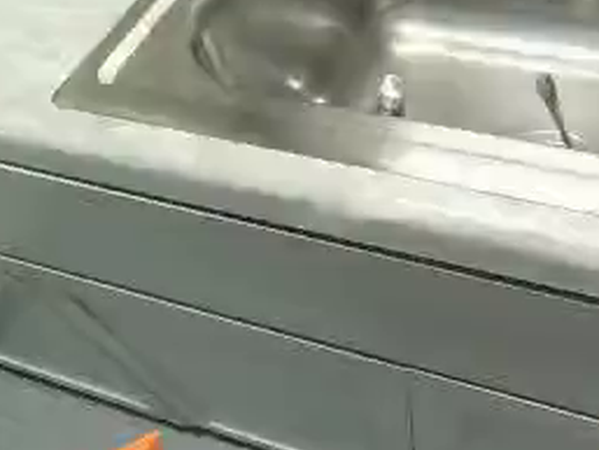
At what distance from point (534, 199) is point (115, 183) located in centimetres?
26.1

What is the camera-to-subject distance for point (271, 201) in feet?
1.113

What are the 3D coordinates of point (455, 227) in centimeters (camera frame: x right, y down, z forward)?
(8.4, 0.1, 29.5)

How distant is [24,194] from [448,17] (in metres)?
0.456

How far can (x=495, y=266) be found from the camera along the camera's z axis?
0.983ft

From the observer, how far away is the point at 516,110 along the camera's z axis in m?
0.601

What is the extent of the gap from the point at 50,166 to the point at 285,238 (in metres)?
0.166

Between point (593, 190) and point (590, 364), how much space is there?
13.5cm

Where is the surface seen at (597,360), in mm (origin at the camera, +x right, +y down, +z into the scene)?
(196, 88, 337)

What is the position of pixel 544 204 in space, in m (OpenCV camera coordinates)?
(0.129, -0.011, 0.285)

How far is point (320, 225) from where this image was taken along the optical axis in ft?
1.097

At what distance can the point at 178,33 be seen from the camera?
0.439 meters

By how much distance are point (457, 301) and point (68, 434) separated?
1.030 m

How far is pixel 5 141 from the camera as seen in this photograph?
1.338 ft

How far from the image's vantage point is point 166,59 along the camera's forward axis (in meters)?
0.423

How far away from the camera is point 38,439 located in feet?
3.733

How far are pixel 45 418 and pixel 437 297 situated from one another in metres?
1.063

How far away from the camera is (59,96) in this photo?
417 mm
